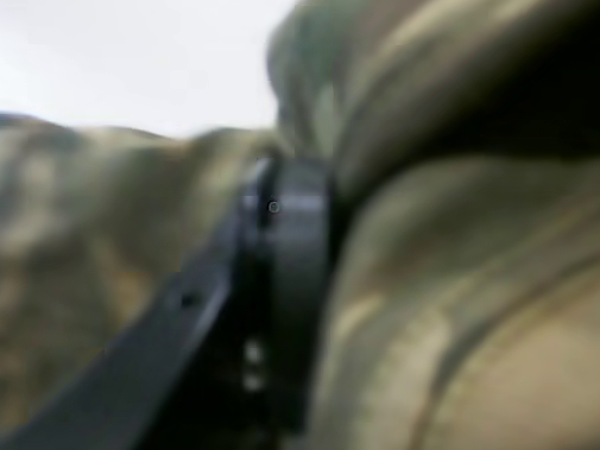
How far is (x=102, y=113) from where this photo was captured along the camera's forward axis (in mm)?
372

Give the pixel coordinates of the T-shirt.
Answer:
[595,290]

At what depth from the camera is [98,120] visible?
14.60 inches

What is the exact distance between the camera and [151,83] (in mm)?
369

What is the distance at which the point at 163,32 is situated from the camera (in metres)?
0.379

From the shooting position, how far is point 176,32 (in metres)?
0.377
